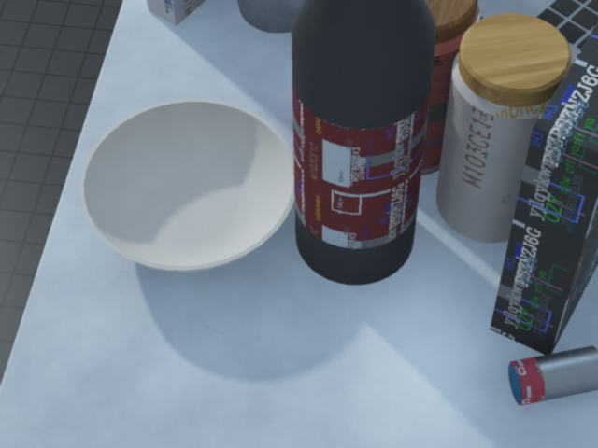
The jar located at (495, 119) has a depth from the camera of 71 cm.
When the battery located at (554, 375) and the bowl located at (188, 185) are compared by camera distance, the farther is the bowl.
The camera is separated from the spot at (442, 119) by 79 cm.
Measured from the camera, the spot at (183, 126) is 84 cm away.
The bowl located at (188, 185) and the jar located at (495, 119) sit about 22 cm from each other.
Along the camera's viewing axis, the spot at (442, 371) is 75 cm out.
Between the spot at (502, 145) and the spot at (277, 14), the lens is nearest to the spot at (502, 145).
